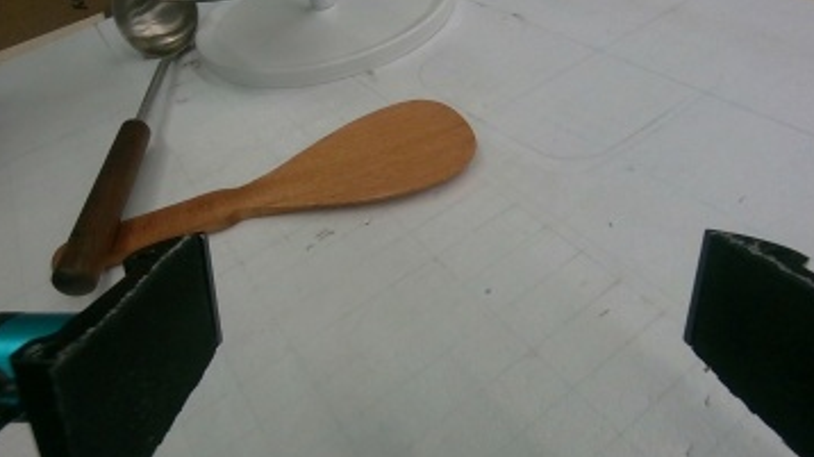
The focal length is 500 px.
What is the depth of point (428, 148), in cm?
25.8
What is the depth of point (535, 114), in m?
0.276
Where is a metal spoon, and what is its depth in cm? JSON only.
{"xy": [155, 21], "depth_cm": 39.5}
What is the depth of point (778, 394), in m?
0.071
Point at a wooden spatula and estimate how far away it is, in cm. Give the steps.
Position in the image: (403, 148)
Endpoints: (118, 230), (470, 129)
Apparent size = √((470 - 118)² + (230 - 129)²) = 366 px
Real size ≈ 18.8 cm
Depth = focal length · real size / apparent size = 500 · 18.8 / 366 = 25.7 cm
